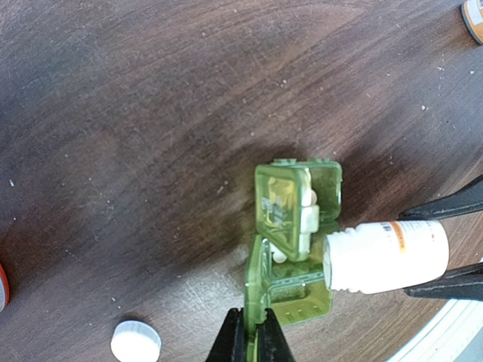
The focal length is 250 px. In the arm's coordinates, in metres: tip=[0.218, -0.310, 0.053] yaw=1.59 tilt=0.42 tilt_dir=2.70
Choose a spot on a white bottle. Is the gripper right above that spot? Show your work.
White bottle: at (371, 258)
Spot straight below the gripper: (235, 277)
Offset right in the image ≈ 0.047 m
Offset up in the image ≈ 0.026 m
Image right, in the arm's axes = (cos(yaw), sin(yaw)) = (cos(1.59), sin(1.59)) = (-0.019, 1.000)
Image up, in the arm's axes = (-sin(yaw), cos(yaw)) = (-1.000, -0.019)
Move = offset right · image right + offset up · image up = 0.047 · (-0.019, 1.000) + 0.026 · (-1.000, -0.019) = (-0.027, 0.047) m
Goal = tip + move = (0.218, -0.310) + (-0.027, 0.047) = (0.191, -0.263) m
Length of the move = √((-0.027)² + 0.047²) = 0.054 m
Lined up (within 0.02 m)? 0.054 ≥ 0.02, so no
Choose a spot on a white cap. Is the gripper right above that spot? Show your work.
White cap: at (136, 342)
Spot straight below the gripper: (235, 277)
Offset right in the image ≈ -0.060 m
Offset up in the image ≈ -0.036 m
Image right, in the arm's axes = (cos(yaw), sin(yaw)) = (cos(1.59), sin(1.59)) = (-0.019, 1.000)
Image up, in the arm's axes = (-sin(yaw), cos(yaw)) = (-1.000, -0.019)
Move = offset right · image right + offset up · image up = -0.060 · (-0.019, 1.000) + (-0.036) · (-1.000, -0.019) = (0.037, -0.059) m
Goal = tip + move = (0.218, -0.310) + (0.037, -0.059) = (0.255, -0.369) m
Length of the move = √(0.037² + (-0.059)²) = 0.070 m
Lined up (within 0.02 m)? 0.070 ≥ 0.02, so no
